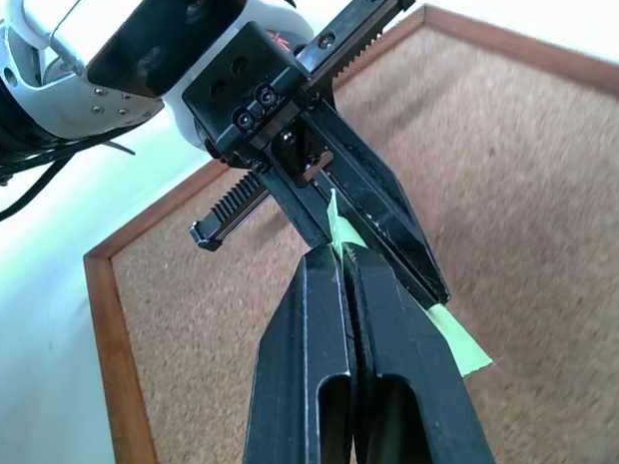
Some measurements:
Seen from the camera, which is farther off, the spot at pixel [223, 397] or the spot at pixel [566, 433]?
the spot at pixel [223, 397]
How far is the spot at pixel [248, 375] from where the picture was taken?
17.7 cm
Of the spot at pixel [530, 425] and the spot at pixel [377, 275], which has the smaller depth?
the spot at pixel [377, 275]
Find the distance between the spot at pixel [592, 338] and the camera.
13.2 cm
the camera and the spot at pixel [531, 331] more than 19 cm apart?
no
